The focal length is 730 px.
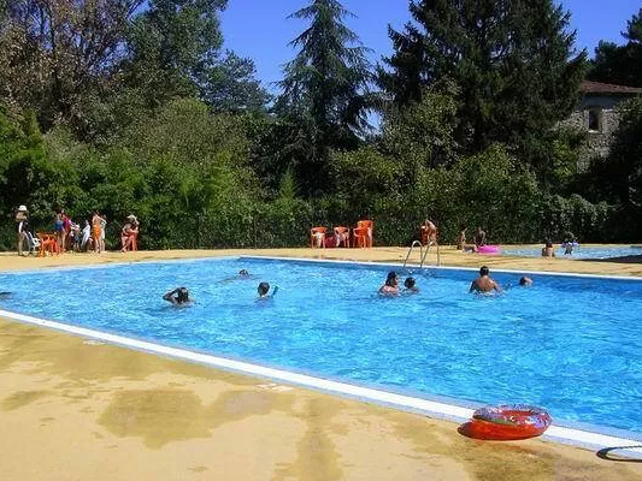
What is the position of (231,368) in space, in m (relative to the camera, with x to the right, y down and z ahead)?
(-0.81, 1.16, 6.63)

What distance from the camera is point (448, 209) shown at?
25377mm

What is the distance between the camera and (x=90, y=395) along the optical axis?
5659mm

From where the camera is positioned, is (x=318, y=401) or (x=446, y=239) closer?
(x=318, y=401)

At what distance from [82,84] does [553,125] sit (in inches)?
862

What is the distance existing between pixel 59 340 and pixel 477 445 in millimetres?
5308

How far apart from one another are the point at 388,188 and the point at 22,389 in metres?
22.2

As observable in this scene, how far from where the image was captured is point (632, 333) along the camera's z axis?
1126 centimetres

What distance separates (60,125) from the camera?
106 ft

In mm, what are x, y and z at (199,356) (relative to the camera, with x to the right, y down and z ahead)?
(-1203, 1150, 7234)

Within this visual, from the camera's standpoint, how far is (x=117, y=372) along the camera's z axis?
21.2 feet

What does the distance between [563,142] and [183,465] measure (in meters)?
31.5

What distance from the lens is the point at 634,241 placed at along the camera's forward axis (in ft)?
90.3

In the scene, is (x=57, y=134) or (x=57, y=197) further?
(x=57, y=134)

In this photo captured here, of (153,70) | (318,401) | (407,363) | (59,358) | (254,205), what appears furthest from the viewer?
(153,70)

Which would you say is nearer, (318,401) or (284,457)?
(284,457)

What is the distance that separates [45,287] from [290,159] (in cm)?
2038

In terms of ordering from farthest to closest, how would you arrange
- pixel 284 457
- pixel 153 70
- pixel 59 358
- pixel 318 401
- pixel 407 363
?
pixel 153 70
pixel 407 363
pixel 59 358
pixel 318 401
pixel 284 457

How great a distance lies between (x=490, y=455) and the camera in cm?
426

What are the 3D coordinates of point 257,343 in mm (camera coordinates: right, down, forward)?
(-922, 1487, 10574)

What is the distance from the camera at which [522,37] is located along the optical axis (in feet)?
104

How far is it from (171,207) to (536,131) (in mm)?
16370

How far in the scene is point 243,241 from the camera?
982 inches
